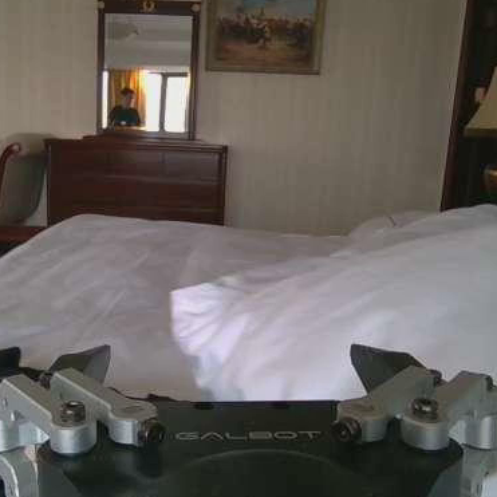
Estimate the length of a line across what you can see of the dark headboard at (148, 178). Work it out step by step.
Physical size ≈ 111.8 cm
Edge pixels: (47, 178), (224, 179)
Size in the image = √((224 − 47)² + (179 − 178)²) = 177 px
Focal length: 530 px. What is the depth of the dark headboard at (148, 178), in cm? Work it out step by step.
Distance from the camera = focal length × physical size / size in the image = 530 × 111.8 / 177 = 334.8 cm
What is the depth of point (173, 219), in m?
3.346
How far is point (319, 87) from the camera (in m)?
3.596
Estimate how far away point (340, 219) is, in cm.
373.9
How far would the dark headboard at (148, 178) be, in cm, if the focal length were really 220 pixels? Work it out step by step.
Distance from the camera = focal length × physical size / size in the image = 220 × 111.8 / 177 = 139.0 cm
